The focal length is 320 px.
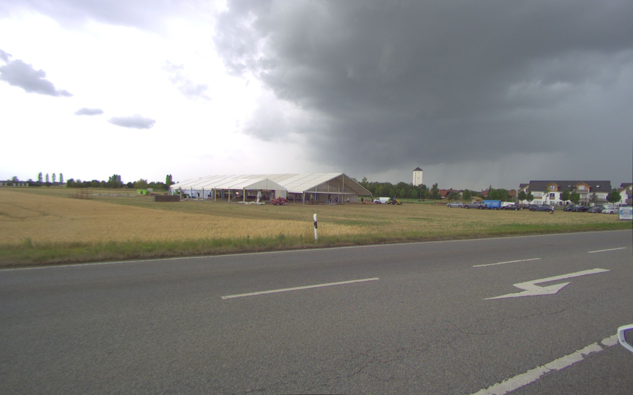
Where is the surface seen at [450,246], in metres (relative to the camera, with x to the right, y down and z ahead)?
(4.39, 1.50, 10.80)

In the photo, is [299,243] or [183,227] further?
[183,227]

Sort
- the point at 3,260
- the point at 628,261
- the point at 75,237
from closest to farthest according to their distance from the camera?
1. the point at 3,260
2. the point at 628,261
3. the point at 75,237

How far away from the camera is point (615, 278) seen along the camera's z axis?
6.55 meters

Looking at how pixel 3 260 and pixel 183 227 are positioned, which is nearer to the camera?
pixel 3 260

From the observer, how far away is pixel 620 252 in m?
10.2

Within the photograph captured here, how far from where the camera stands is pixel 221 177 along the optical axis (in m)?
78.1

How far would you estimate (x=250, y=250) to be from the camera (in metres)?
9.13

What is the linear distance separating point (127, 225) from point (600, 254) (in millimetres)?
18189

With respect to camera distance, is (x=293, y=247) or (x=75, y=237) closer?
(x=293, y=247)

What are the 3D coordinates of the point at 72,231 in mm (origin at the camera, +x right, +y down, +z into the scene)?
(-8989, 1106, 11826)

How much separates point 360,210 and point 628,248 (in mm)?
37237

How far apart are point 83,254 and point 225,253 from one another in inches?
126

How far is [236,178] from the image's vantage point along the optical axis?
2892 inches

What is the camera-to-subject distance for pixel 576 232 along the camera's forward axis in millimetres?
17277

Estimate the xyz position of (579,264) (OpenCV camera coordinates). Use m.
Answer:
(6.47, 1.54, 8.08)

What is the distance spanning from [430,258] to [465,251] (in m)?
2.03

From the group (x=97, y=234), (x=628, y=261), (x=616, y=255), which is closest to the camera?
(x=628, y=261)

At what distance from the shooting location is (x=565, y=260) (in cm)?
857

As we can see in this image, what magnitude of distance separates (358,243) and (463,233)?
6454mm

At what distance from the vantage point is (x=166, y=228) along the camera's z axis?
14.3 meters

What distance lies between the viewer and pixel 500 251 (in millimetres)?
9832

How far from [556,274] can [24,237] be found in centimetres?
1427
